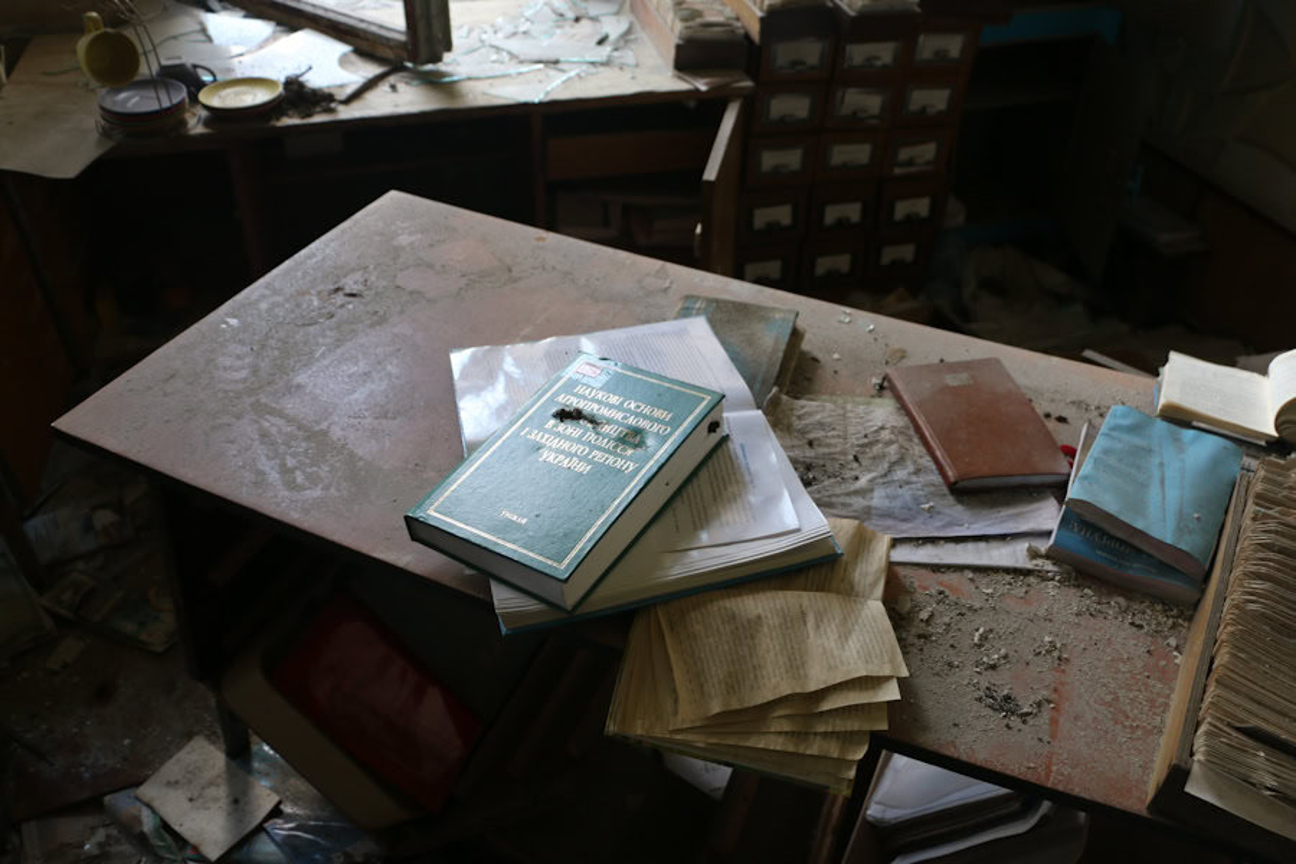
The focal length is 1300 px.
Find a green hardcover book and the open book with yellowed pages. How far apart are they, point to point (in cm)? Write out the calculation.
Green hardcover book: pixel (572, 478), depth ≈ 99.6 cm
Open book with yellowed pages: pixel (768, 668), depth ≈ 91.1 cm
Offset across the image ≈ 19.2 cm
Depth offset = 99.6 − 91.1 = 8.5 cm
Distance = √(offset across the image² + depth offset²) = √(19.2² + 8.5²) = 21.0 cm
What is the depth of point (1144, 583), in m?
0.994
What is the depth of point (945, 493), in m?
1.080
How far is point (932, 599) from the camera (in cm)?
99.6
